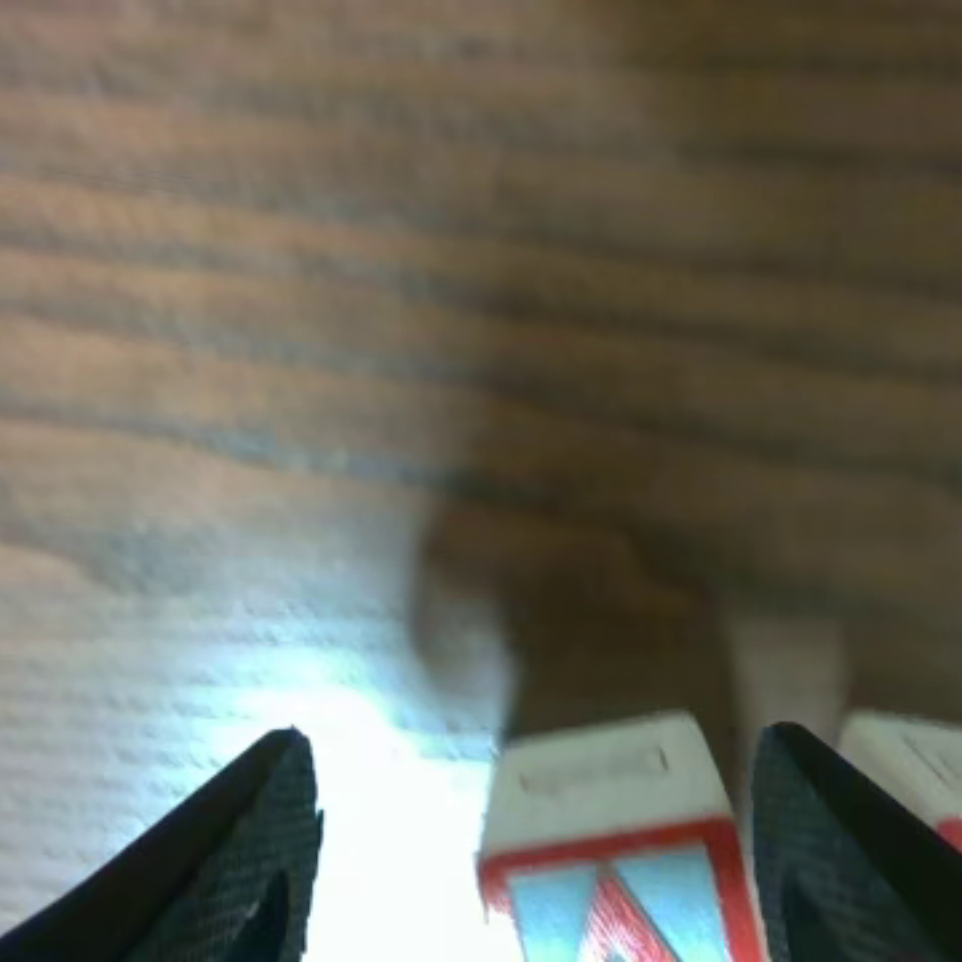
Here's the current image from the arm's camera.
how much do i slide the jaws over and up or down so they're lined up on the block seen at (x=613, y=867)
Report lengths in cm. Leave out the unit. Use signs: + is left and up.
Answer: [-1.0, -0.8]
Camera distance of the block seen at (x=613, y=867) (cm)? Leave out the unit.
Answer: 9.5
